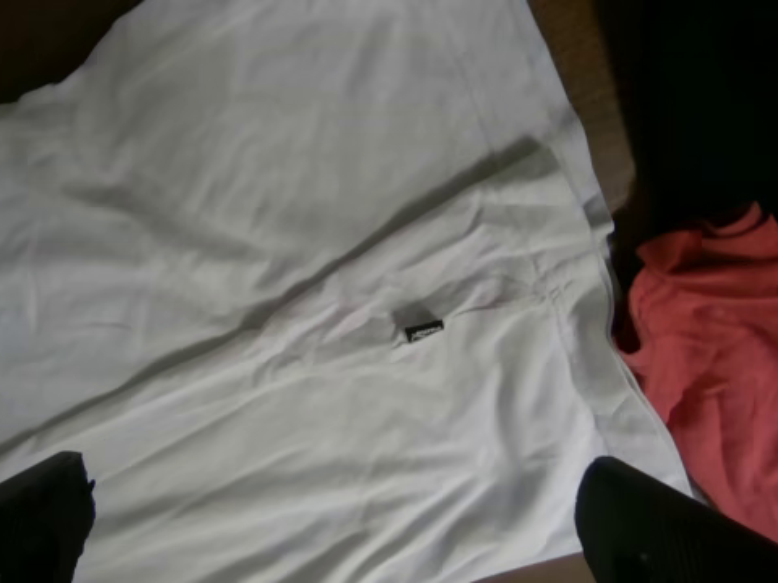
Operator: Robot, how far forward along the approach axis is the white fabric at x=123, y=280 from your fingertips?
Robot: 15.1 centimetres
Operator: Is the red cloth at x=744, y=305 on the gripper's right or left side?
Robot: right
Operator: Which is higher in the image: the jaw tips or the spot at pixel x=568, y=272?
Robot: the spot at pixel x=568, y=272
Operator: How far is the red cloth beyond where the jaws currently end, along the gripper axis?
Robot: 10.3 centimetres
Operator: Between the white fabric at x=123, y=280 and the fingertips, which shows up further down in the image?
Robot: the fingertips
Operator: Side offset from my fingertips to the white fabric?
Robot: 9.9 centimetres left
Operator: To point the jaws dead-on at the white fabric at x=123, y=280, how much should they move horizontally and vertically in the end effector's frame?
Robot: 9.9 centimetres left; 2.6 centimetres down
